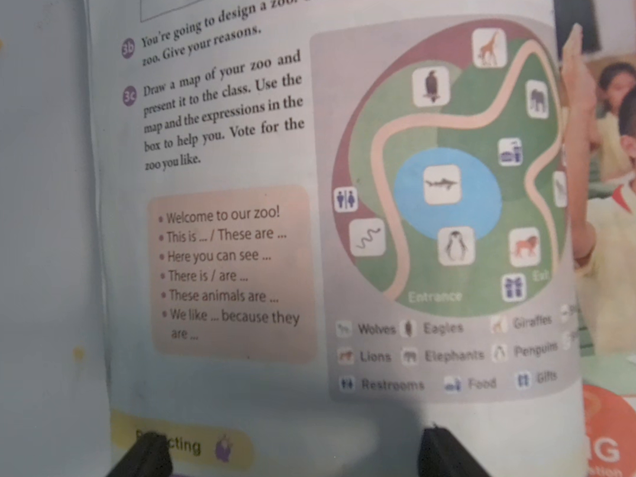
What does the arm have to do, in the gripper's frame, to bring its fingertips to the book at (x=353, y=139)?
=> Roughly 1.4 cm right, 5.7 cm up and 3.1 cm forward.
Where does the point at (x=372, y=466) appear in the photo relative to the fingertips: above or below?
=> The point at (x=372, y=466) appears below the fingertips in the photo.
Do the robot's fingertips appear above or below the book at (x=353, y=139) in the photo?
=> In the photo, the robot's fingertips are below the book at (x=353, y=139).
